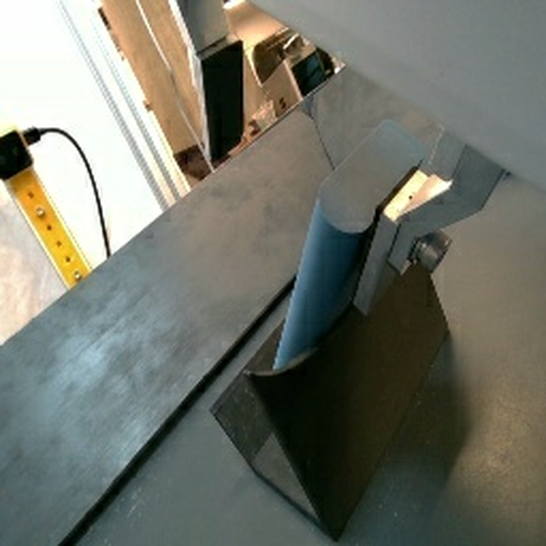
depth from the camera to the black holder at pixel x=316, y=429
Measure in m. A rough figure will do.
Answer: 0.15m.
